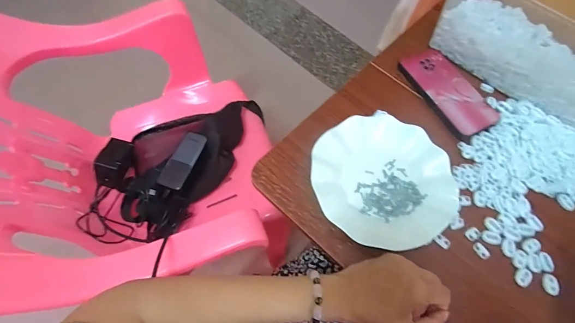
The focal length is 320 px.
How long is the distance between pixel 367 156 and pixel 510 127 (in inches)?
8.92

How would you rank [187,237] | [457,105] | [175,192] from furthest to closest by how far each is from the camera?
[175,192]
[457,105]
[187,237]

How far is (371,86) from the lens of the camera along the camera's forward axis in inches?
20.91

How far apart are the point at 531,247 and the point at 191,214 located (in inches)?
21.63

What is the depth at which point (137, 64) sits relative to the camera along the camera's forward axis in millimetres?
826

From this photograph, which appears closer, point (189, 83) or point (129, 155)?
point (129, 155)

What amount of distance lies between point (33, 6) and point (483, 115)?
1790 mm

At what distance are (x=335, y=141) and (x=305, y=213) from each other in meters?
0.107

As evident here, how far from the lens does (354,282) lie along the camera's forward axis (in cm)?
36.1

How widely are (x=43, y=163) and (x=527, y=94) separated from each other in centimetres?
79.3

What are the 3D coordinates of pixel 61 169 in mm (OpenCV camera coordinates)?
(-405, 14, 578)

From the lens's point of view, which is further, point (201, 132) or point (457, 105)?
point (201, 132)

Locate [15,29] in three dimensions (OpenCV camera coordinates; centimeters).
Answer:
(-46.4, -22.4, 55.0)

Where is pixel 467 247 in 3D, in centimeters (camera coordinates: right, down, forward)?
(23.0, 11.0, 41.2)

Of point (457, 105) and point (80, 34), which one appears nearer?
point (457, 105)

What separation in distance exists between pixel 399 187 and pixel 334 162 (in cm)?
9.4

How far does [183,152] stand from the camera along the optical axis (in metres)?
0.662

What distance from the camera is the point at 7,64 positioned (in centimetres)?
54.1

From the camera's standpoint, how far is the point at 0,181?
468 mm

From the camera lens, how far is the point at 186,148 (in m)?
0.664

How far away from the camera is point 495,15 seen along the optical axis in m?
0.564

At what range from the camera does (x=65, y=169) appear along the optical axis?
585 millimetres

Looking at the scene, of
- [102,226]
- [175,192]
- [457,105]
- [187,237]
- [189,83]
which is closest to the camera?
[187,237]
